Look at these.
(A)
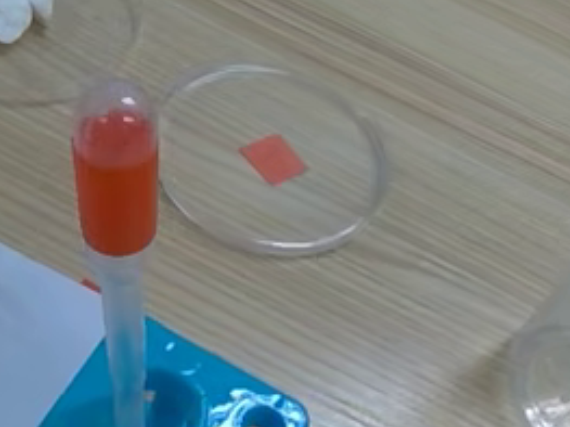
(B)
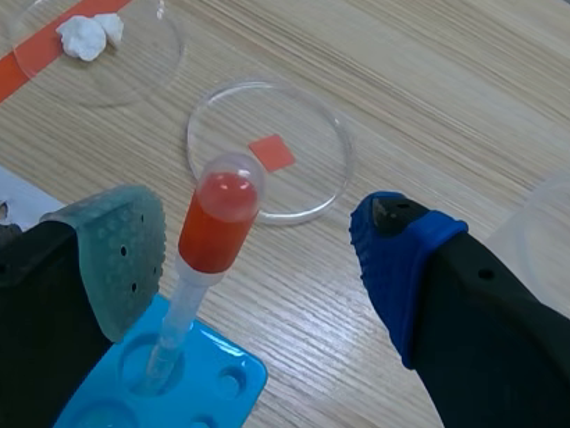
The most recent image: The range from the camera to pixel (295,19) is 358 mm.
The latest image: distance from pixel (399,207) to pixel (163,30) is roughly 250 mm
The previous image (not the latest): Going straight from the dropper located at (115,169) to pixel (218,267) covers 181 mm.
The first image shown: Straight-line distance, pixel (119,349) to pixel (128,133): 58 mm.
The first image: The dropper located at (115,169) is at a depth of 121 mm.
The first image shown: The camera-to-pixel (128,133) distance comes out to 119 mm.
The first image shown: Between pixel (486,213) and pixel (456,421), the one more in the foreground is pixel (456,421).
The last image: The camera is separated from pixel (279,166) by 298 mm.
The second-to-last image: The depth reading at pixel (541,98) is 393 mm.
